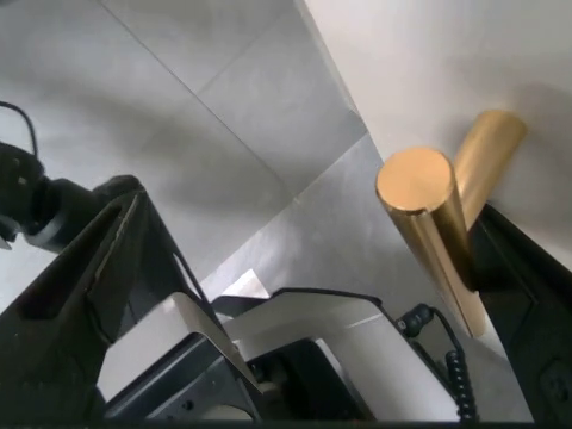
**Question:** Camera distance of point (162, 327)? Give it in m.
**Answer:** Around 0.403 m

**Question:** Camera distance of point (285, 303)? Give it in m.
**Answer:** Around 0.640 m

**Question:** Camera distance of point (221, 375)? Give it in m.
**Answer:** Around 0.380 m

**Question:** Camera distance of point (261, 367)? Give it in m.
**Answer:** Around 0.590 m

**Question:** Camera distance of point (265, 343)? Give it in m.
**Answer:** Around 0.605 m

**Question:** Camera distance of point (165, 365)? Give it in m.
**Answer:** Around 0.384 m

